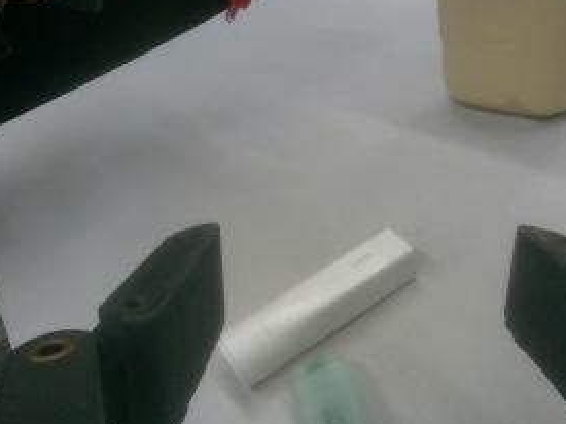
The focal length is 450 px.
* **estimated depth of the pale green highlighter at pixel (336,422):** 15 centimetres
* **the white stick-shaped marker at pixel (322,293) range from camera:** 18 centimetres
* **distance to point (256,171) minus distance to point (416,196):** 6 centimetres
* **point (420,392) camera range:** 16 centimetres
